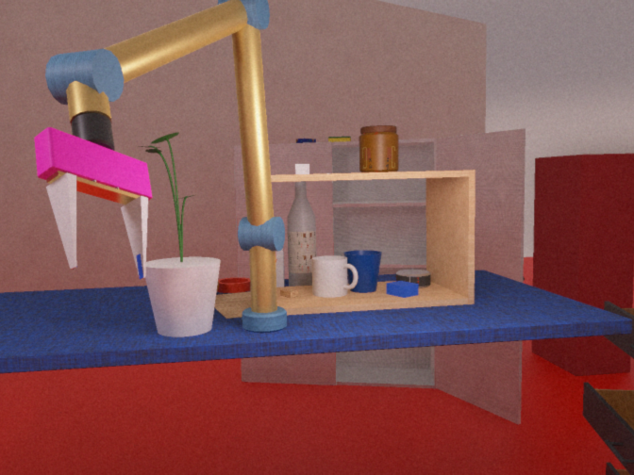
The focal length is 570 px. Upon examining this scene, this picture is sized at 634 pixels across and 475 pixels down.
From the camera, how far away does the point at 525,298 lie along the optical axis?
1.33 metres

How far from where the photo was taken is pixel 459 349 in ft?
7.66

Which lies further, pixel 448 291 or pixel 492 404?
pixel 492 404

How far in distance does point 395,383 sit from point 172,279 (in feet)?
5.62

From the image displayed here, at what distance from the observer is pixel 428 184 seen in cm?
146.7

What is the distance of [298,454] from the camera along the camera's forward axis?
6.209 feet

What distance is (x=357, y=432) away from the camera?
2060mm

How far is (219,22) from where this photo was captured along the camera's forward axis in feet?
2.96

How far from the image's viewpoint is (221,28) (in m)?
0.91

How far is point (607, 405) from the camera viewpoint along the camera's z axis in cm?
143.6

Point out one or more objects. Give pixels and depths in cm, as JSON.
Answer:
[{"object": "mug", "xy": [331, 276], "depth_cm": 129.7}, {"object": "block", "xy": [402, 288], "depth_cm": 128.5}]

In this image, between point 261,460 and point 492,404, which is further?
point 492,404

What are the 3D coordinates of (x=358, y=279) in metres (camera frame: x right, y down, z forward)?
(0.099, 0.099, 1.339)

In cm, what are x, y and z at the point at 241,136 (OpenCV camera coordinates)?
(-13.7, -18.5, 102.6)

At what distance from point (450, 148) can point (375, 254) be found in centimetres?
112.0

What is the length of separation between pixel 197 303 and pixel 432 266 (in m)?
0.67

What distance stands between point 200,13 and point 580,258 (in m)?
2.19

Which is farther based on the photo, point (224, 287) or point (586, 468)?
point (586, 468)
